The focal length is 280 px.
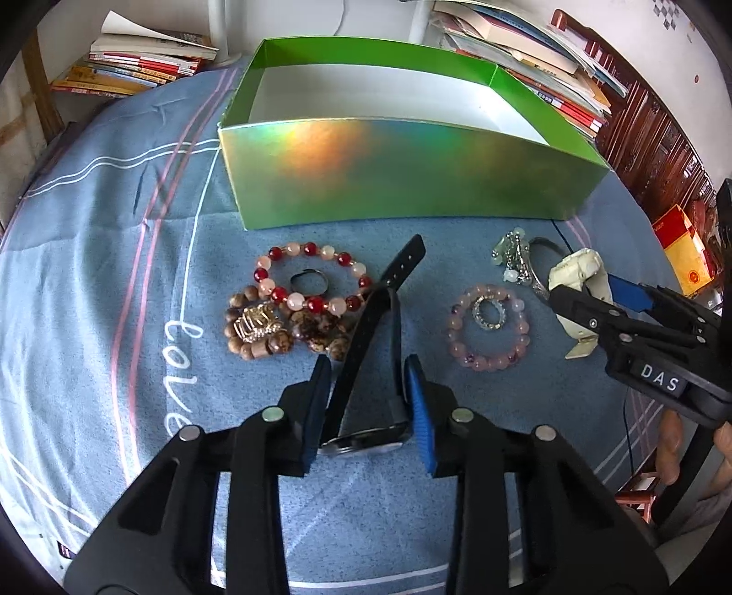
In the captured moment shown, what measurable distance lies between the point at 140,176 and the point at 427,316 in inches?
10.23

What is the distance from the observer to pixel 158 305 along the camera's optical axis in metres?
0.130

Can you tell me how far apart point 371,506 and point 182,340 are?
0.125 meters

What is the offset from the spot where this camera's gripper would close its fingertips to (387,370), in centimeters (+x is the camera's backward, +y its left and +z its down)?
(-0.3, -1.1, 0.4)

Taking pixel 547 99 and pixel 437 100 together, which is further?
pixel 547 99

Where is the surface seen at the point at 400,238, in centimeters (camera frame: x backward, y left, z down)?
(-17.2, -2.1, -3.2)

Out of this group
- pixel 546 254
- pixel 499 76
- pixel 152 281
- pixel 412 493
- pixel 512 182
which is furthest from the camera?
pixel 499 76

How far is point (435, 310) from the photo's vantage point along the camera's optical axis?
0.500 ft

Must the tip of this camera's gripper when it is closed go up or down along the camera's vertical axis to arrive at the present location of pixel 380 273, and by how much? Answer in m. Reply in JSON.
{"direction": "up", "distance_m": 0.045}

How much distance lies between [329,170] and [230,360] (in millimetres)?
106

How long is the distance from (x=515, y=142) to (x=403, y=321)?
0.394 ft

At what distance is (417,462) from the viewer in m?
0.113

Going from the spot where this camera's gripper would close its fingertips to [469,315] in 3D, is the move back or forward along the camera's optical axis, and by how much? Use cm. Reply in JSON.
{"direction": "forward", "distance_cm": 2.3}

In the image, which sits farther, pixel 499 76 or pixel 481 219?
pixel 499 76

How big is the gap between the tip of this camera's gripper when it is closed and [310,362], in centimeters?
2.6

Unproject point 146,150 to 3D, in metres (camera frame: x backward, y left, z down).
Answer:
(-0.190, 0.218, -0.139)

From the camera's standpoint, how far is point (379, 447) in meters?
0.099

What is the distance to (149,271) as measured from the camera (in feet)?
0.451

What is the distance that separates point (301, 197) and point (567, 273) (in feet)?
0.549

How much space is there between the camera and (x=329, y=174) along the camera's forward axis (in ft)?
0.434

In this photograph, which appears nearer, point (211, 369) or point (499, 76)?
point (211, 369)

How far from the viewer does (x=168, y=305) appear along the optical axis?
0.430ft

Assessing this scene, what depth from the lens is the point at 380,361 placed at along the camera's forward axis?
13.5cm

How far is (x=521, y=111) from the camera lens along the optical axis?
0.754 ft

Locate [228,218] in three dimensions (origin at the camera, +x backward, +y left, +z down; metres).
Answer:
(-0.162, 0.089, -0.047)

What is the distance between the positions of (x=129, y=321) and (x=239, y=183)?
0.340 feet

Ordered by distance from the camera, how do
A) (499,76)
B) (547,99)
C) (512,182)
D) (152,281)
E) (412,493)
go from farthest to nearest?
(547,99) > (499,76) > (512,182) > (152,281) > (412,493)
